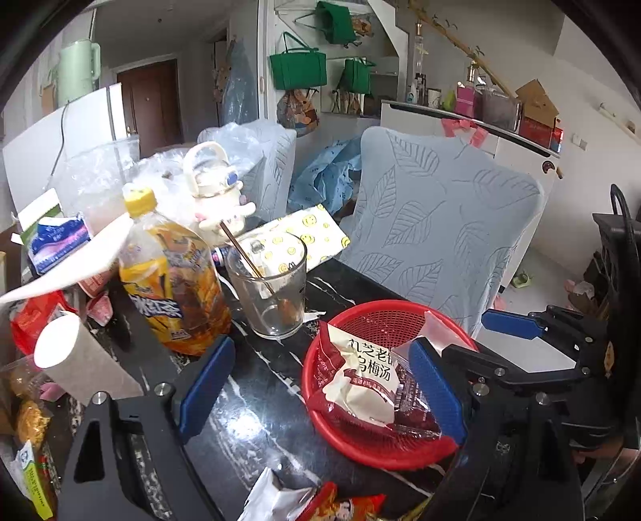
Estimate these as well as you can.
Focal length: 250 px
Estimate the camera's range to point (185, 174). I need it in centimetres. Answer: About 31.9 centimetres.
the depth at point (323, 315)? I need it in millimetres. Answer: About 326 millimetres.
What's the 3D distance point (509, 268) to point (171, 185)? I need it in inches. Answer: About 69.0 inches.
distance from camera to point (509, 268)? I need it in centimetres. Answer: About 125.9 centimetres.
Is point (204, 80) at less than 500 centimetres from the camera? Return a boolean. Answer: True
